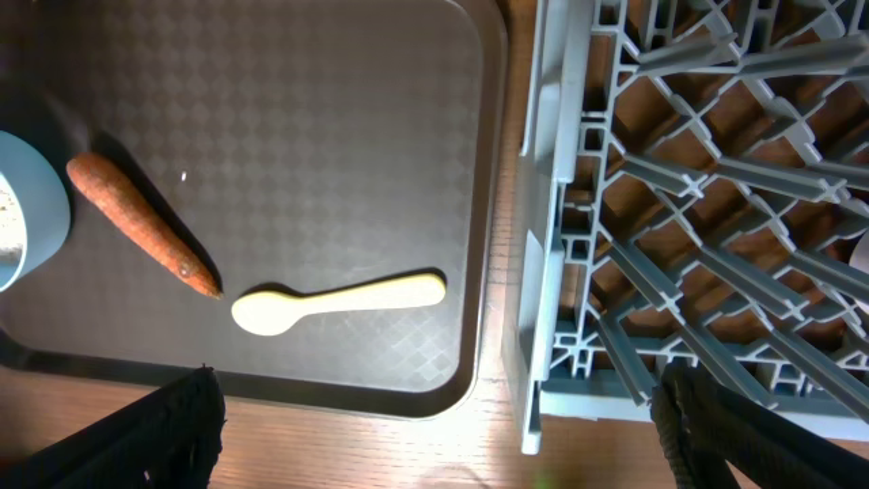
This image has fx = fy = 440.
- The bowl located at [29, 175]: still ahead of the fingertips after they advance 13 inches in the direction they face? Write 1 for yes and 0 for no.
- 0
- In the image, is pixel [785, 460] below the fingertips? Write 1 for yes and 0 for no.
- 1
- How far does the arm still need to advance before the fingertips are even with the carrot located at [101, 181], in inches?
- Approximately 7.9 inches
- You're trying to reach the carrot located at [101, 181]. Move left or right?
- Left
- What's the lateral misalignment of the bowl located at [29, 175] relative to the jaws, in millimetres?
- 264 millimetres left
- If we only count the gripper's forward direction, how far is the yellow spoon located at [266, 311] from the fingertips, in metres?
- Approximately 0.198 metres
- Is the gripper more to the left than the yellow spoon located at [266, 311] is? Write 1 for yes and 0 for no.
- 0
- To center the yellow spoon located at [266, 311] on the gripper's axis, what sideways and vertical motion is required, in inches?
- 4.7 inches left, then 4.2 inches down
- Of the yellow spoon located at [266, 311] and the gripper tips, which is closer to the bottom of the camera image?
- The gripper tips
